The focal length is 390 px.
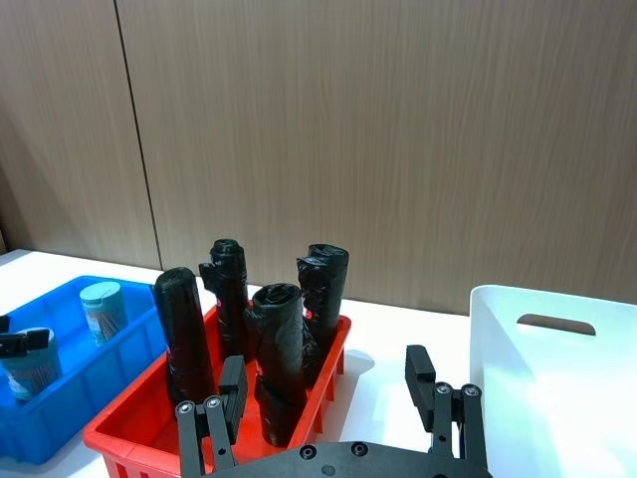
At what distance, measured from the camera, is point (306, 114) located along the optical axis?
22.51 inches

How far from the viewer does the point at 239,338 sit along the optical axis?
1.579 ft

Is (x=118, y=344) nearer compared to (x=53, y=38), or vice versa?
(x=118, y=344)

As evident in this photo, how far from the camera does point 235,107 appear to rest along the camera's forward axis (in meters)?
0.60

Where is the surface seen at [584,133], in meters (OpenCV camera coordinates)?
(0.328, -0.129, 0.475)

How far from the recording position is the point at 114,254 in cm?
78.6

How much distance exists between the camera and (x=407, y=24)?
0.49 metres

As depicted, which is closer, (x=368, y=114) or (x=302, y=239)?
(x=368, y=114)

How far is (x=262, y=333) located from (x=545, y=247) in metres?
0.42

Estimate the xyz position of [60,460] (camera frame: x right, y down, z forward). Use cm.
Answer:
(-24.7, 21.4, 37.5)

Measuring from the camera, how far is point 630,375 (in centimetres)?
42.3

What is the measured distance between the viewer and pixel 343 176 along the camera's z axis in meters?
0.59

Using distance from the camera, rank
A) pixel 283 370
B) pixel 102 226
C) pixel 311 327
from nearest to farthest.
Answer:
pixel 283 370 < pixel 311 327 < pixel 102 226

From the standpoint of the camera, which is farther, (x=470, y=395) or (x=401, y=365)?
(x=401, y=365)

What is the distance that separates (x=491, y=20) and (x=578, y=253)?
323 mm

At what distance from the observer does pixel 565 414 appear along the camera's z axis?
421 mm

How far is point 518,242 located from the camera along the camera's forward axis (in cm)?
54.6

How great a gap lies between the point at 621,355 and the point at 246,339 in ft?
1.40

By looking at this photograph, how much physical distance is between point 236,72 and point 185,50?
0.09 m

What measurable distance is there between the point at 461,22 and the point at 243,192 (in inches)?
15.48

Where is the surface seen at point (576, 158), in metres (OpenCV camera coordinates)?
(0.326, -0.101, 0.487)

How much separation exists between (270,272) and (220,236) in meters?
0.11

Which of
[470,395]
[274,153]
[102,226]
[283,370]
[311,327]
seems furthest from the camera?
[102,226]
